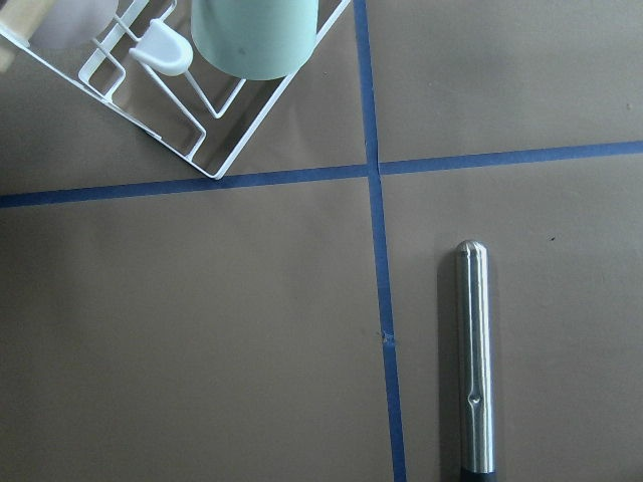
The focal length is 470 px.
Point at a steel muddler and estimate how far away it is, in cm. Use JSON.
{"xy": [475, 362], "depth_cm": 34.8}
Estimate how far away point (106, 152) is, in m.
0.364
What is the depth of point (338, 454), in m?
0.366
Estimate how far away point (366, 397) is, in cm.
36.6
